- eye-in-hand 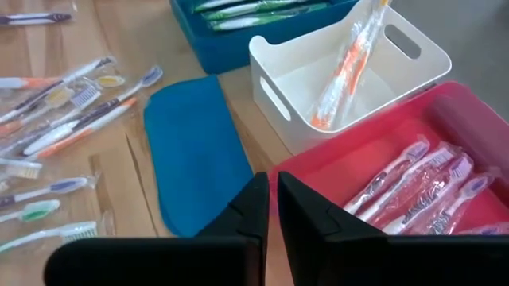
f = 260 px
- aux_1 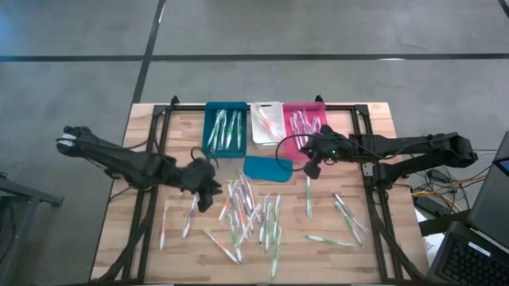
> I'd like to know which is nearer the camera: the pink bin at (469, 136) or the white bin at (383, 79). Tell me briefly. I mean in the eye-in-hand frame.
Going with the pink bin.
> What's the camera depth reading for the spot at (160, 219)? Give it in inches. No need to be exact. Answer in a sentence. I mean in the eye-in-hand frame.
Its depth is about 10 inches.
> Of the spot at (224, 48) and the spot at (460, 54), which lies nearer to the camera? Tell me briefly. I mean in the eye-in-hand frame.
the spot at (224, 48)
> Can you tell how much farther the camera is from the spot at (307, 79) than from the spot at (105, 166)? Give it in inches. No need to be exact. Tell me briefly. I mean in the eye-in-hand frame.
Approximately 3 inches.
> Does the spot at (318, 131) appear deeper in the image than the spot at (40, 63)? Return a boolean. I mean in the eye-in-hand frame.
False
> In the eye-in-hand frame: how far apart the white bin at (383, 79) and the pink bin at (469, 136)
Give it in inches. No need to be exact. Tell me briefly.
approx 5 inches
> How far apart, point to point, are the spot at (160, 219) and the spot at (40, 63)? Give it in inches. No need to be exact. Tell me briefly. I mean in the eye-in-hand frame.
11 inches
